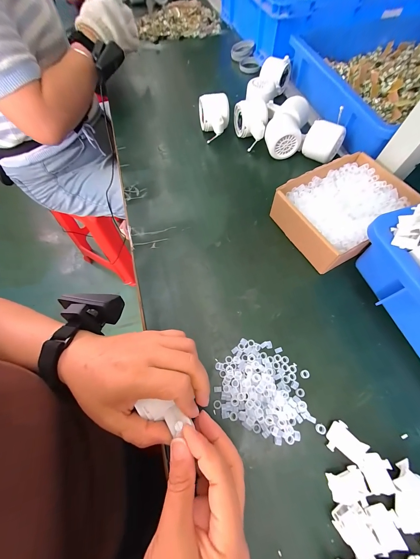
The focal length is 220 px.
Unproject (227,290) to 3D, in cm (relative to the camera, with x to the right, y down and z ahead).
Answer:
(2.5, 1.6, 30.8)

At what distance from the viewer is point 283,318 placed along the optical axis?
29.4cm

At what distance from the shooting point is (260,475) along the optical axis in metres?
0.223

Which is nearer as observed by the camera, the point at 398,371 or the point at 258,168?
the point at 398,371

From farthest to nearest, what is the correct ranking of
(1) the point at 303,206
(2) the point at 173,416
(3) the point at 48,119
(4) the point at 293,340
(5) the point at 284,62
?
(5) the point at 284,62 > (3) the point at 48,119 > (1) the point at 303,206 > (4) the point at 293,340 > (2) the point at 173,416

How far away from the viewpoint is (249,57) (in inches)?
23.46

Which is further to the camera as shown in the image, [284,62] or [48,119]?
[284,62]

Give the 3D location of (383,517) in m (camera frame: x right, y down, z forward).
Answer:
(0.158, 0.217, 0.201)

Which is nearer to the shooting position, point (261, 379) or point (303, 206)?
point (261, 379)

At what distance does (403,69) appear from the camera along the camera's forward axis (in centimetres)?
47.1

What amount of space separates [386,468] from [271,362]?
0.459 ft

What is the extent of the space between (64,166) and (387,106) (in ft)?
2.513

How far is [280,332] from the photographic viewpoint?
11.17 inches

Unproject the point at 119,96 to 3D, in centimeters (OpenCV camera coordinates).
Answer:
(-22.6, -45.6, 55.1)

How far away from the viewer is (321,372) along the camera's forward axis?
0.859 feet

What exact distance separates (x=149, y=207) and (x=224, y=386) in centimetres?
30.2

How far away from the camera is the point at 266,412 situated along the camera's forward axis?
23.7 centimetres

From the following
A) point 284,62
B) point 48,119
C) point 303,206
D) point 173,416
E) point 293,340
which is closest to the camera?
point 173,416

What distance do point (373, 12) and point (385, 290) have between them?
2.279ft

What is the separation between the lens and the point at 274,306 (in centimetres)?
30.1

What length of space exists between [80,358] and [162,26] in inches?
36.48

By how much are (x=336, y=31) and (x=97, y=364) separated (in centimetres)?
84.4

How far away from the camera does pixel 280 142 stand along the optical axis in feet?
1.292
